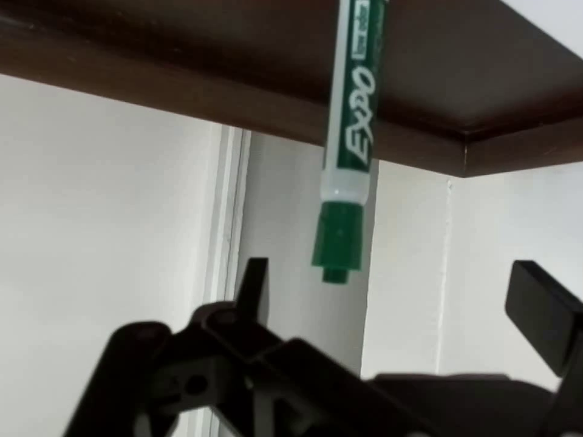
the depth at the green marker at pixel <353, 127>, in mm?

The depth is 157 millimetres.

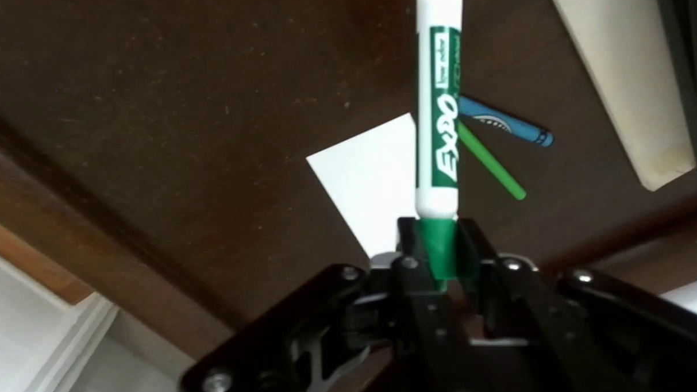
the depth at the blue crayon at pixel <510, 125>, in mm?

The depth is 243 millimetres.

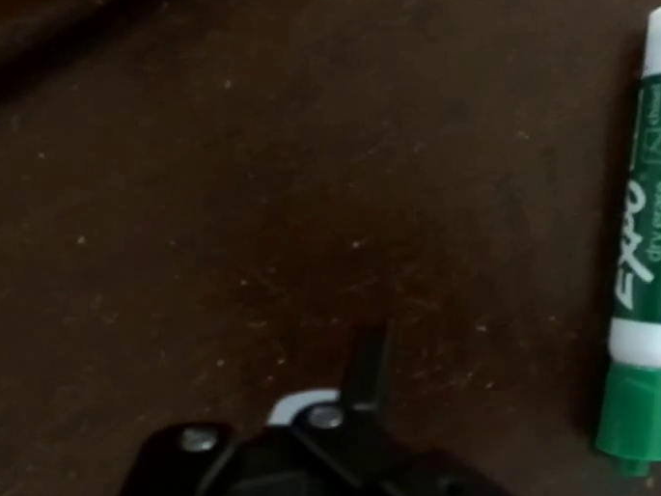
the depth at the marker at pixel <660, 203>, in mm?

The depth is 168 millimetres.

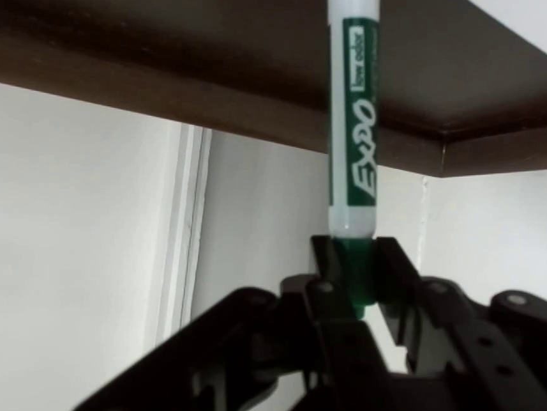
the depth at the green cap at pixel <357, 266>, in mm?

The depth is 160 millimetres.

